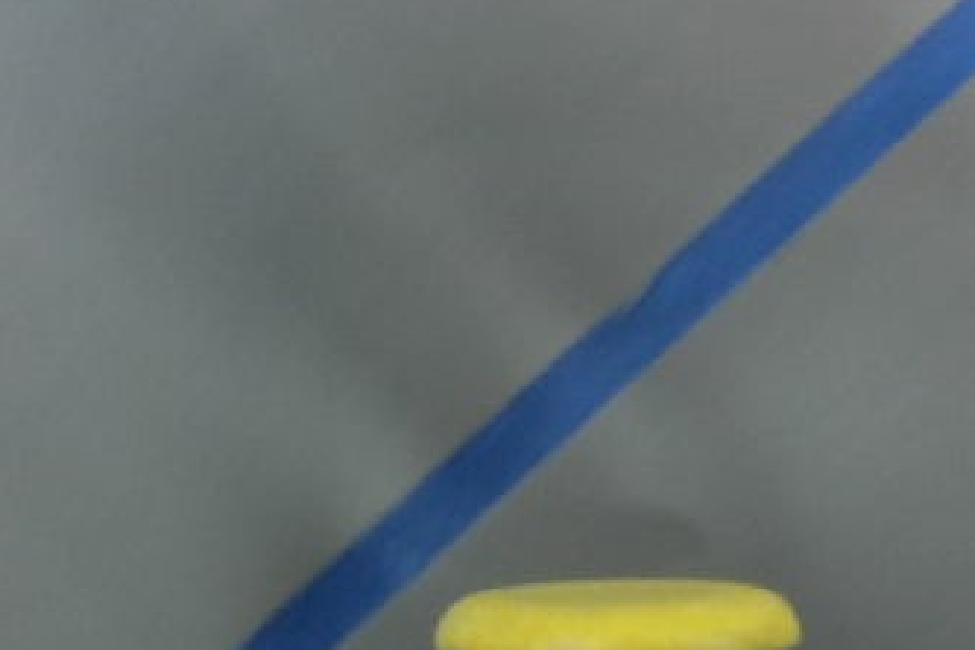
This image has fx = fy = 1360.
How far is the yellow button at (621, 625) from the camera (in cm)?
16.0
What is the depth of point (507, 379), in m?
0.207
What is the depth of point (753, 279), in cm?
20.8
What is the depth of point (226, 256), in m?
0.206
